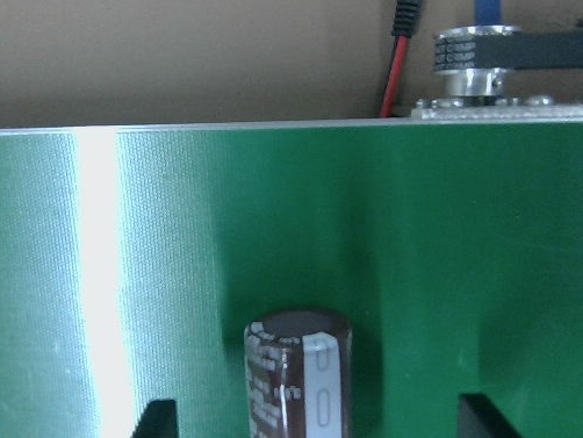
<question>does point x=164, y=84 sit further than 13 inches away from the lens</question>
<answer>No</answer>
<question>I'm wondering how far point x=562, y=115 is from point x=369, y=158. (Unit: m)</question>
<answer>0.05 metres</answer>
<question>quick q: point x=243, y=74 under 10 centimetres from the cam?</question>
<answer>No</answer>
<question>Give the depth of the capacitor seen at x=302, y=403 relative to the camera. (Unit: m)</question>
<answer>0.15 metres</answer>
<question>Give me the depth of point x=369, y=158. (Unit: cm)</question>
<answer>16 centimetres</answer>
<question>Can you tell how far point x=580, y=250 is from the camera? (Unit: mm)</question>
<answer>159 millimetres</answer>
